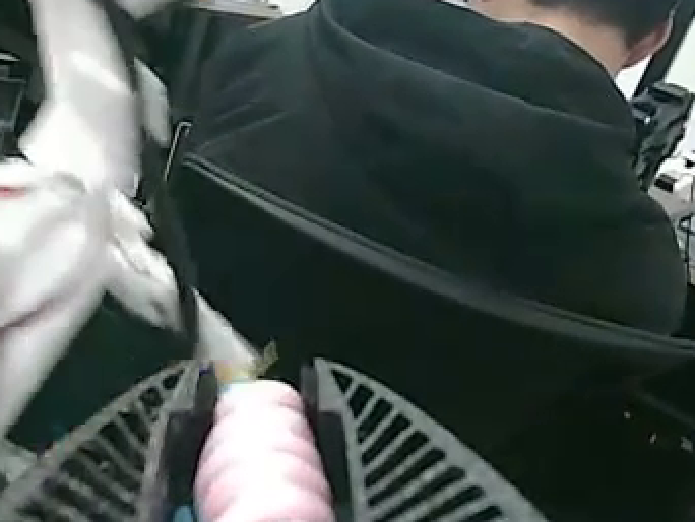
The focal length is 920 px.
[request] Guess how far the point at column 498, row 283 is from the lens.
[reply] 77.1 centimetres
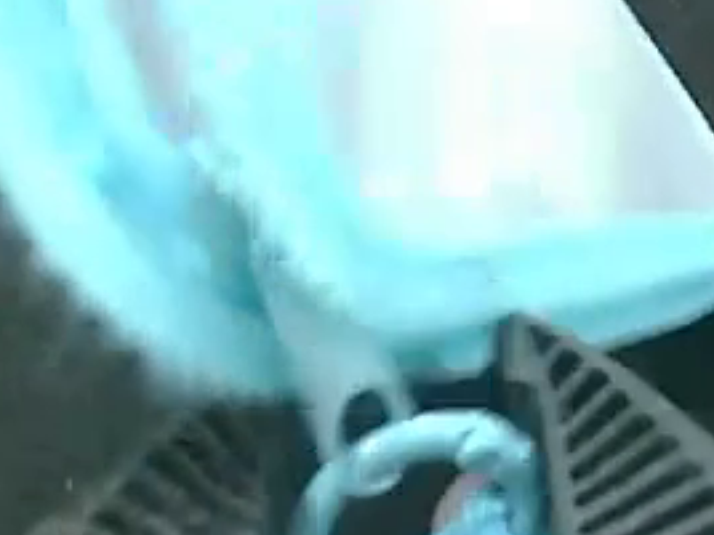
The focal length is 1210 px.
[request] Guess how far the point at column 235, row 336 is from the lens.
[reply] 12.4 centimetres
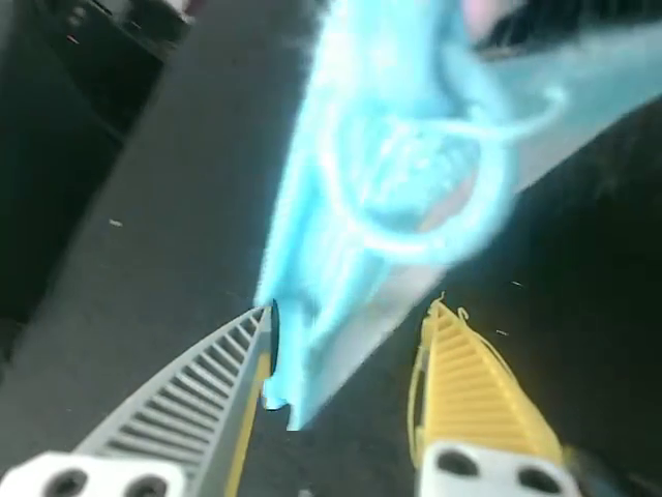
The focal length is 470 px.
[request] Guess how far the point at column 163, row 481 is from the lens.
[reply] 7.2 centimetres
